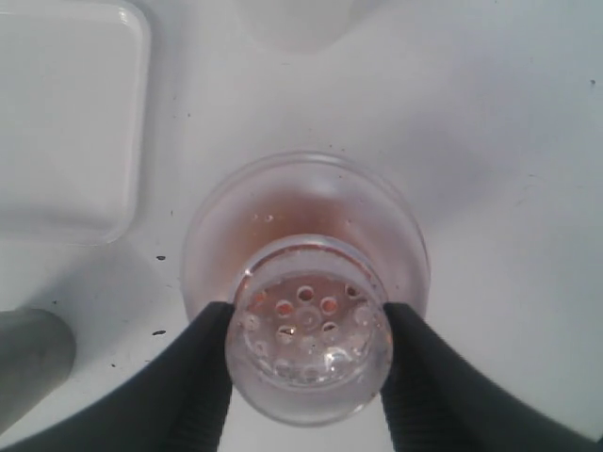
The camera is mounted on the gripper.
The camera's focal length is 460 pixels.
Is point (335, 281) or the flat white rectangular tray at (67, 121) the nearer one?
1) the flat white rectangular tray at (67, 121) 2) point (335, 281)
Answer: 2
If you measured straight from point (71, 356) to the flat white rectangular tray at (67, 121) with a ruler, what would you get?
1) 36 cm 2) 8 cm 3) 17 cm
Answer: 3
In this picture, how far from the camera is point (576, 40)?
1) 35 cm 2) 16 cm 3) 3 cm 4) 7 cm
Answer: 1
